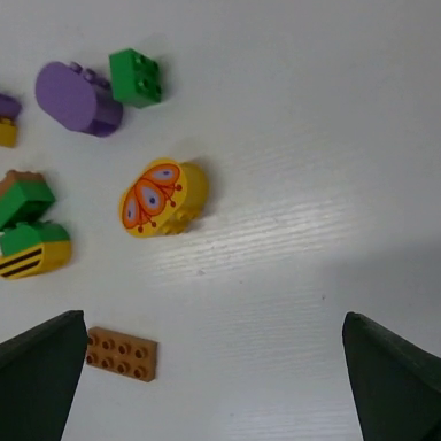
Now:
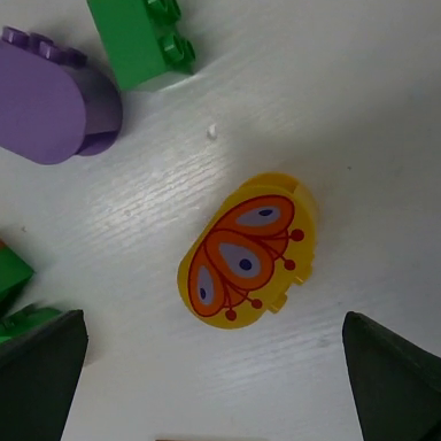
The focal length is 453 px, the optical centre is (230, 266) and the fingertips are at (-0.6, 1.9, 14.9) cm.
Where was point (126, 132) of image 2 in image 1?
[122, 128]
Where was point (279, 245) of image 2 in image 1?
[169, 192]
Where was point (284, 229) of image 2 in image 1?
[173, 183]
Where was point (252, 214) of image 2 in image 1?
[160, 172]
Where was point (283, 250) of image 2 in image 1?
[171, 195]
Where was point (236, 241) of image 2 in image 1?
[150, 186]
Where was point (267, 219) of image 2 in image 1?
[166, 177]
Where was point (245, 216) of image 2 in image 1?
[156, 173]
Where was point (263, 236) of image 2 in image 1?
[163, 185]
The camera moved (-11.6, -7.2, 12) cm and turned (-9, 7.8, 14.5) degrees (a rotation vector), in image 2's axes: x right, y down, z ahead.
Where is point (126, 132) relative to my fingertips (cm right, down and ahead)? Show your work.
In image 1: (122, 128)
Lens distortion: small
With the camera's turn undone = (122, 128) rotated by (9, -7.8, -14.5) degrees = (1, 81)
Shift in x = 1 − 126 = -125 px
Pixels from centre = 1 − 230 = -229 px
Depth = (focal length × move right − pixels from centre × move ahead) ÷ shift = (453 × (-11.6) − (-229) × 12) ÷ (-125) = (-5254.8 − (-2748)) ÷ (-125) = -2506.8 ÷ (-125) = 20.1 cm
Right of the camera = (x − centre x) × depth ÷ focal length = (126 − 230) × 20.1 ÷ 453 = -4.6 cm
Down from the camera = (y − centre y) × depth ÷ focal length = (132 − 266) × 20.1 ÷ 453 = -5.9 cm
Offset = (right, down, depth) − fingertips = (-4.6, -5.9, 20.1) − (-0.6, 1.9, 14.9) = (-4.0, -7.8, 5.2) cm
Between the fingers? no
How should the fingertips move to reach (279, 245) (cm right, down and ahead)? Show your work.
In image 1: (169, 192)
Lens distortion: small
With the camera's turn undone = (169, 192) rotated by (9, -7.8, -14.5) degrees = (74, 141)
Shift in x = 74 − 279 = -205 px
Pixels from centre = 74 − 230 = -156 px
Depth = (focal length × move right − pixels from centre × move ahead) ÷ shift = (453 × (-11.6) − (-156) × 12) ÷ (-205) = (-5254.8 − (-1872)) ÷ (-205) = -3382.8 ÷ (-205) = 16.5 cm
Right of the camera = (x − centre x) × depth ÷ focal length = (279 − 230) × 16.5 ÷ 453 = 1.8 cm
Down from the camera = (y − centre y) × depth ÷ focal length = (245 − 266) × 16.5 ÷ 453 = -0.8 cm
Offset = (right, down, depth) − fingertips = (1.8, -0.8, 16.5) − (-0.6, 1.9, 14.9) = (2.4, -2.7, 1.6) cm
Between the fingers? no
